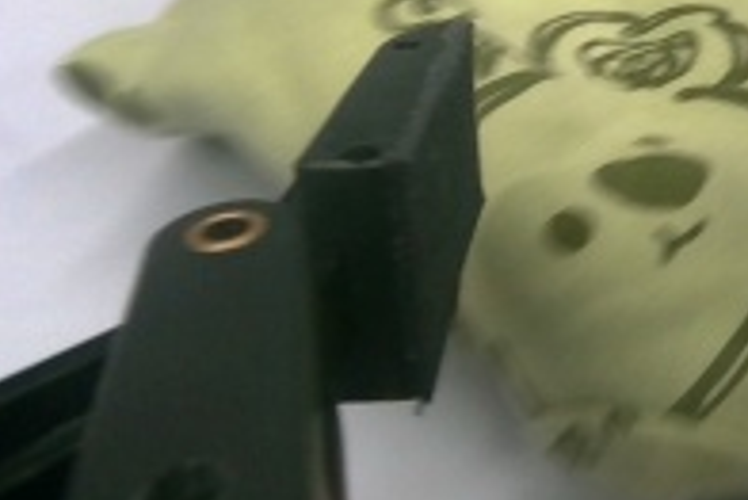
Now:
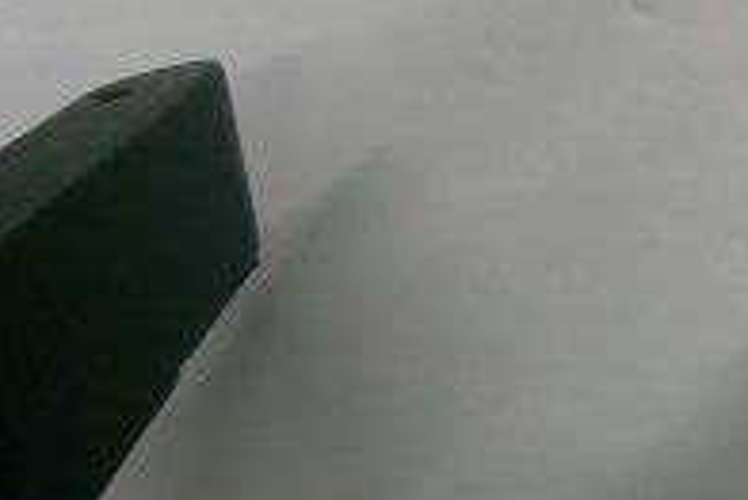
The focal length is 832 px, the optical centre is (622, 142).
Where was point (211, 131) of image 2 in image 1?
on the gripper
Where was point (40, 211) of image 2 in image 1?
on the gripper
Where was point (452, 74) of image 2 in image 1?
out of view
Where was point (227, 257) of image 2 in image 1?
on the gripper
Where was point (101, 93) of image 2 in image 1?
on the gripper
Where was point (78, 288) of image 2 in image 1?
on the gripper
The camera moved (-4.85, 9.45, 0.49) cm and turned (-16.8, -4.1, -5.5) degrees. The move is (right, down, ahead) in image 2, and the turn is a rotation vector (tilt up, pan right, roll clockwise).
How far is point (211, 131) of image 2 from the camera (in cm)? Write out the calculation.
In image 1: it moves with the camera, so can't triangulate
Estimated depth ≈ 7.5 cm
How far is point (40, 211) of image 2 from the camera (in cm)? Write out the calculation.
In image 1: it moves with the camera, so can't triangulate
Estimated depth ≈ 5.6 cm
